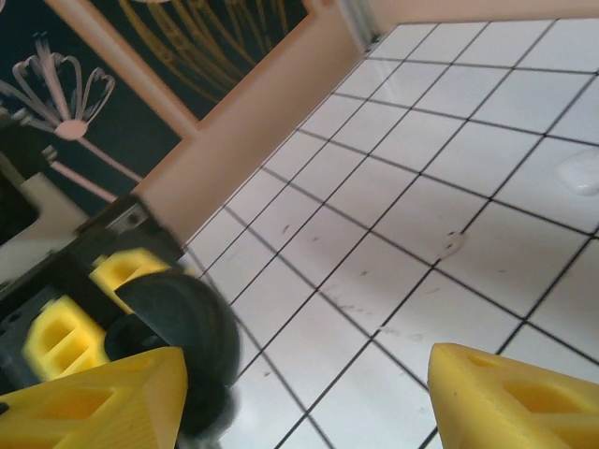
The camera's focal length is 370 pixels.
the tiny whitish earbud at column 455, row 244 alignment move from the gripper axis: 16 centimetres to the right / 12 centimetres down.
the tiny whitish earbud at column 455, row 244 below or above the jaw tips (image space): Above.
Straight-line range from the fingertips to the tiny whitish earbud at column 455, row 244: 34 centimetres.
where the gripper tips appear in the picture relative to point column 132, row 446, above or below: Above.
